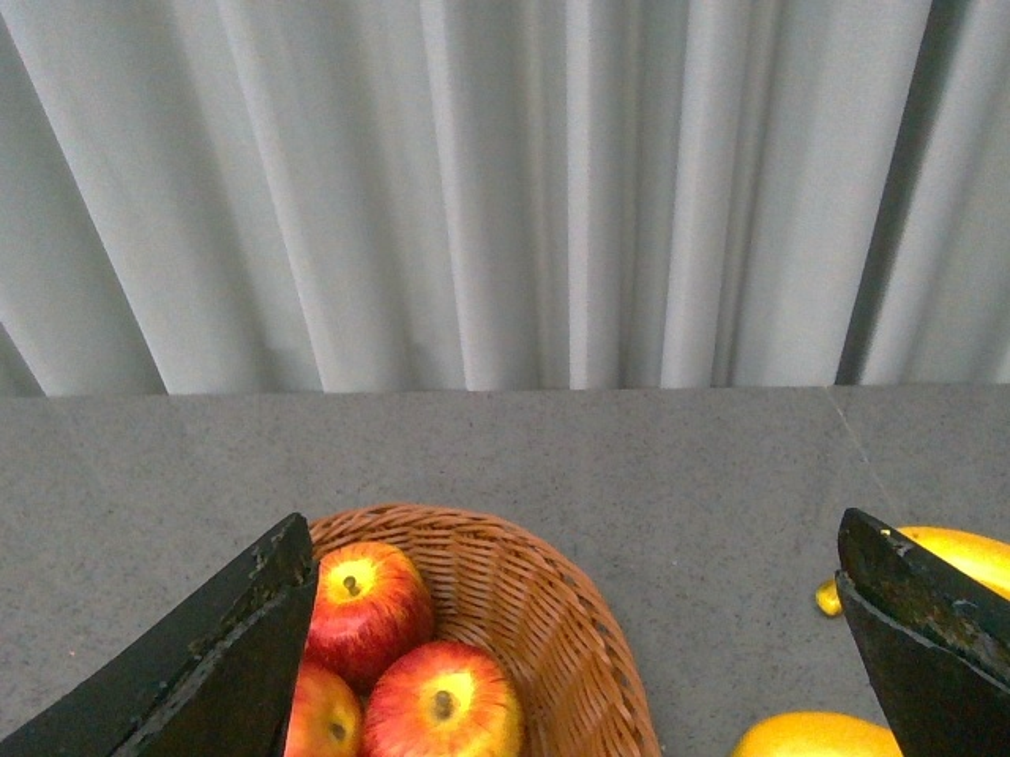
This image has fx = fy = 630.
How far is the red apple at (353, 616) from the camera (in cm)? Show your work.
Actual size: about 6.5 cm
Opposite edges: (307, 657), (413, 565)
Apparent size = sqrt((413 - 307)^2 + (657 - 565)^2) = 140 px
Distance from the camera = focal length * actual size / apparent size = 630 * 6.5 / 140 = 29.2 cm
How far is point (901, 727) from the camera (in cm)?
8.4
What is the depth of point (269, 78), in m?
0.450
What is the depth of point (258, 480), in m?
0.512
